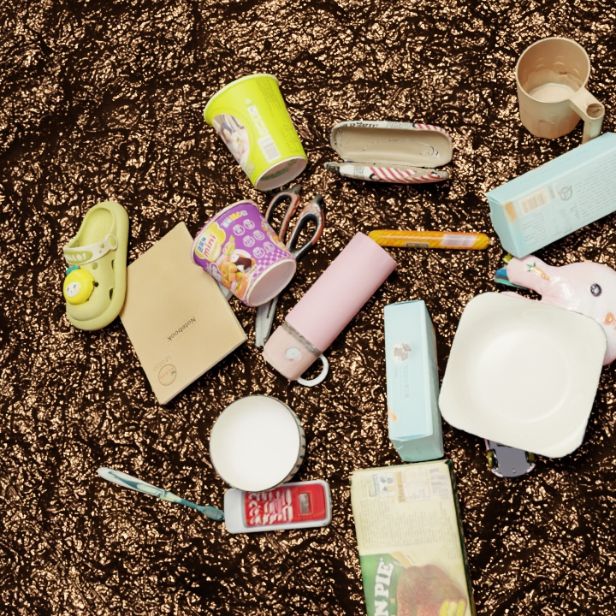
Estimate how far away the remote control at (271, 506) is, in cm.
96.4
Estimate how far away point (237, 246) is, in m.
0.942
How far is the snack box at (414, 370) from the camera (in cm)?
90.9
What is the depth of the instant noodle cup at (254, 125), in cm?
104.5
